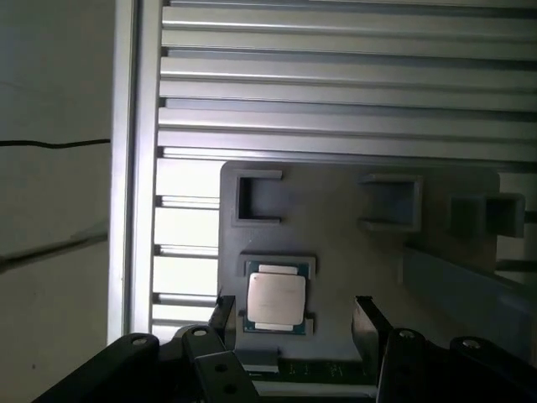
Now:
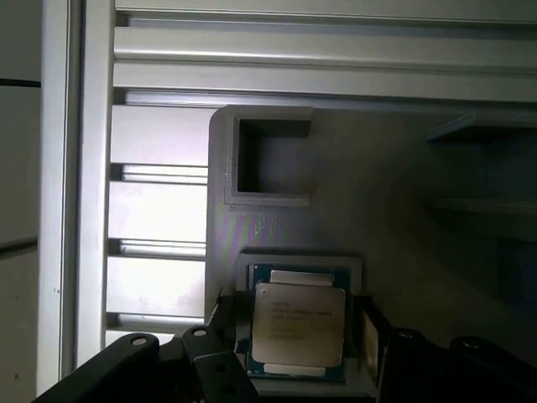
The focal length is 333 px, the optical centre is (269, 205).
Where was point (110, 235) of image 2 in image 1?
[155, 242]
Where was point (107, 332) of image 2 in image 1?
[153, 306]
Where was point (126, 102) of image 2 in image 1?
[164, 156]
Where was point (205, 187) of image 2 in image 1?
[217, 211]
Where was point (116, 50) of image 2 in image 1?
[159, 122]
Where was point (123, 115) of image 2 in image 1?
[163, 164]
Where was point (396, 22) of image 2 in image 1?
[339, 105]
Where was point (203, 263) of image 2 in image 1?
[216, 260]
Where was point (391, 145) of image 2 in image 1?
[335, 185]
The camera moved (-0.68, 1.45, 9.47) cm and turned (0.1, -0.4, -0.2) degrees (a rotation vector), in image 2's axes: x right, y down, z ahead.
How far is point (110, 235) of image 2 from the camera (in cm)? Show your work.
Match in image 1: (155, 242)
Lens distortion: small
With the camera's turn undone = (155, 242) rotated by (-0.1, 0.4, 0.2) degrees = (157, 242)
Parallax in x = 157 - 110 = 47 px
Pixels from centre = 157 - 269 = -112 px
Depth = (focal length × move right - pixels from centre × move ahead) / parallax = (333 × (-0.68) - (-112) × 9.47) / 47 = (-226.44 - (-1060.64)) / 47 = 834.2 / 47 = 17.7 cm
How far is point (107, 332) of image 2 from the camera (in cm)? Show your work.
Match in image 1: (153, 306)
Lens distortion: small
With the camera's turn undone = (153, 306) rotated by (-0.1, 0.4, 0.2) degrees = (155, 306)
Parallax in x = 155 - 107 = 48 px
Pixels from centre = 155 - 269 = -114 px
Depth = (focal length × move right - pixels from centre × move ahead) / parallax = (333 × (-0.68) - (-114) × 9.47) / 48 = (-226.44 - (-1079.58)) / 48 = 853.14 / 48 = 17.8 cm
